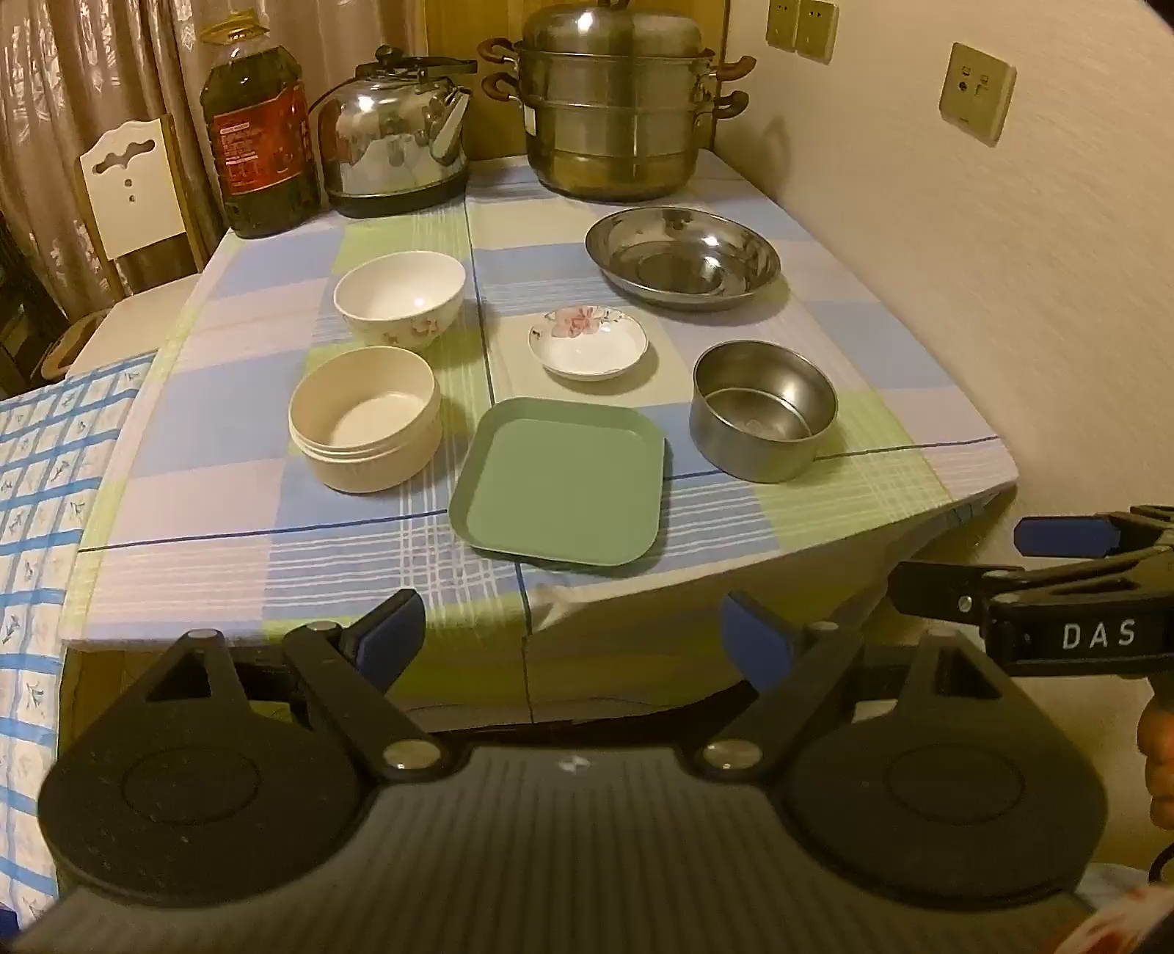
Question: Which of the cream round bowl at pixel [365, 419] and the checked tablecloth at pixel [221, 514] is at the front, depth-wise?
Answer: the checked tablecloth

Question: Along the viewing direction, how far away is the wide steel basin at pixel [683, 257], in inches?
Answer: 23.5 inches

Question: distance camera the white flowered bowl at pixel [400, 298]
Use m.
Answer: 0.509 meters

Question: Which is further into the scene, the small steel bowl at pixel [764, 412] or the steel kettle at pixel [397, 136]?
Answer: the steel kettle

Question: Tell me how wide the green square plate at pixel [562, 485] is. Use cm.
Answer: 14.4 centimeters

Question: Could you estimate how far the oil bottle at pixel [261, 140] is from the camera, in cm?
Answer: 56.5 centimeters

